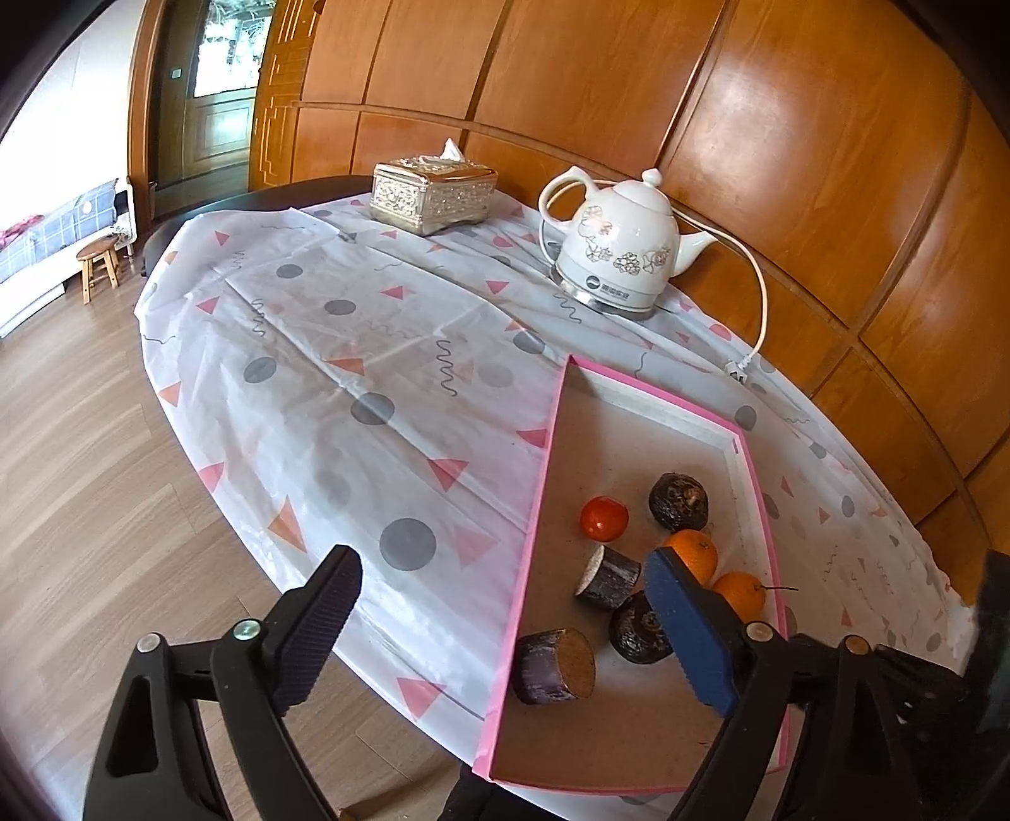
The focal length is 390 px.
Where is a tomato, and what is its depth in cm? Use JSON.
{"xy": [605, 517], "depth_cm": 21.9}
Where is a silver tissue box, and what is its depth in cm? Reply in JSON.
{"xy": [422, 195], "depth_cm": 43.6}
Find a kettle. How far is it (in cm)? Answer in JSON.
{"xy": [622, 246], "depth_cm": 39.9}
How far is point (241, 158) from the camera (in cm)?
235.9
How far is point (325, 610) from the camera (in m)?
0.08
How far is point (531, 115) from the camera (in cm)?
49.7
